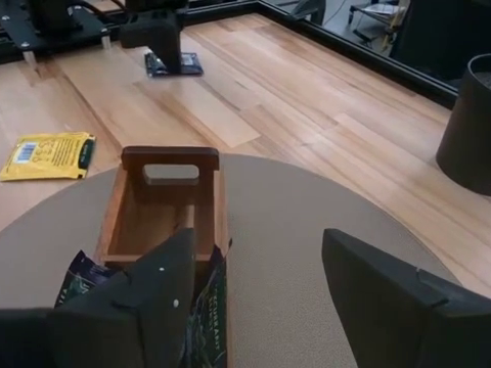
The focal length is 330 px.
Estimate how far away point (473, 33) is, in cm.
181.1
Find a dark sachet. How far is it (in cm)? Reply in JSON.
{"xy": [87, 274], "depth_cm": 17.2}
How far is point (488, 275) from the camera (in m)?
0.258
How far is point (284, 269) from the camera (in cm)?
25.0
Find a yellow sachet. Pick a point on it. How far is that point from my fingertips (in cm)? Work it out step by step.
Where the fingertips would meet: at (263, 242), depth ≈ 10.9 cm
Yellow sachet: at (51, 156), depth ≈ 31.2 cm
Ahead = object depth - fingertip depth = 31.2 - 10.9 = 20.3 cm
Right of the fingertips ≈ -18.0 cm
Down from the fingertips ≈ -4.6 cm
Distance = √(ahead² + right² + down²) = √(20.3² + (-18.0)² + (-4.6)²) = 27.5 cm
